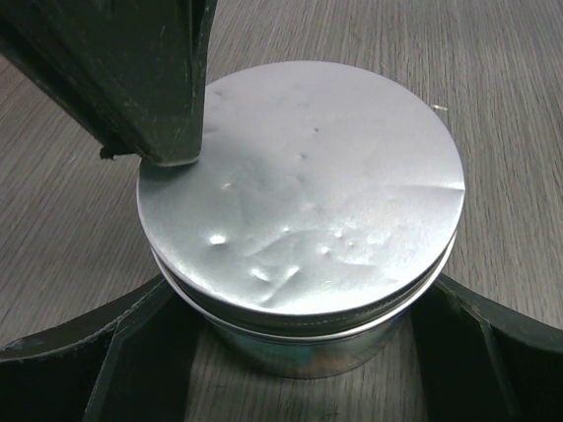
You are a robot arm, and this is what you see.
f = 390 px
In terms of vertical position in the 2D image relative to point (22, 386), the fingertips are further up.
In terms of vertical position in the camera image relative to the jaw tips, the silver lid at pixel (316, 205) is further up.
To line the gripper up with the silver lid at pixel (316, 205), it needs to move 0.003 m right.
